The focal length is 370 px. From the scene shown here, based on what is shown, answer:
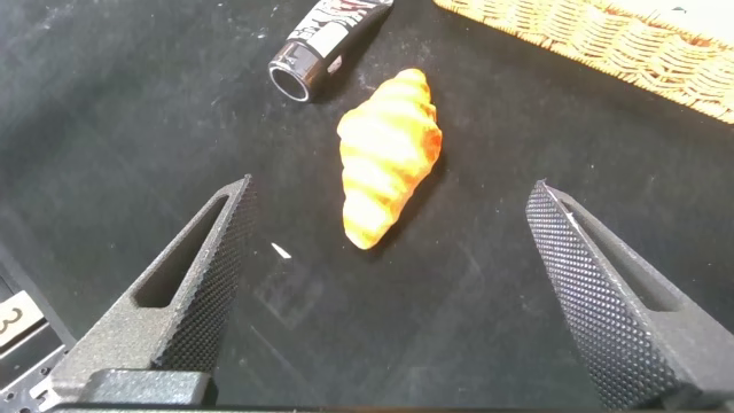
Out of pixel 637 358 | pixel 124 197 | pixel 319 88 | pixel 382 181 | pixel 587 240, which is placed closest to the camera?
pixel 637 358

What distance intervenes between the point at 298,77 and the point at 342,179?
95mm

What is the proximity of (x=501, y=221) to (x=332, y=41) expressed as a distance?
0.213 meters

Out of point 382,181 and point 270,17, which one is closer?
point 382,181

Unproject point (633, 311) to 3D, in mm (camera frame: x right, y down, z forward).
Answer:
(60, 23, 82)

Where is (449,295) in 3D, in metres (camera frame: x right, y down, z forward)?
(0.063, 0.063, 0.278)

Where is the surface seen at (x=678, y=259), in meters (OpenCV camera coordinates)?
(0.208, 0.033, 0.245)

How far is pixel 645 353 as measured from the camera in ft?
0.256

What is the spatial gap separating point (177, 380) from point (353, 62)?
0.339 meters

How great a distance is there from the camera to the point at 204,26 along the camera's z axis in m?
0.426

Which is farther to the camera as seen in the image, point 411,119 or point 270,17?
point 270,17

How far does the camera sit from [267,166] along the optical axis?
35.1 cm

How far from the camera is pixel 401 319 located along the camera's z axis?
28.2 centimetres

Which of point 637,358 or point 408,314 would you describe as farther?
point 408,314

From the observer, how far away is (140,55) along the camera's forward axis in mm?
441

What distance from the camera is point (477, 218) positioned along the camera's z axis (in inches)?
11.31

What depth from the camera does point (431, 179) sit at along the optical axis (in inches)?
12.03

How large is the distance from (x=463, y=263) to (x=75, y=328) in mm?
375

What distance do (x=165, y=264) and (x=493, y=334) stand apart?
0.760 feet

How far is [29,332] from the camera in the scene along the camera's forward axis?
16.05 inches

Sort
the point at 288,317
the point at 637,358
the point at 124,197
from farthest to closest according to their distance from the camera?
the point at 124,197 > the point at 288,317 > the point at 637,358

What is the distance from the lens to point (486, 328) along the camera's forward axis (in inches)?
10.42

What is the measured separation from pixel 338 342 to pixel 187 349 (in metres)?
0.220
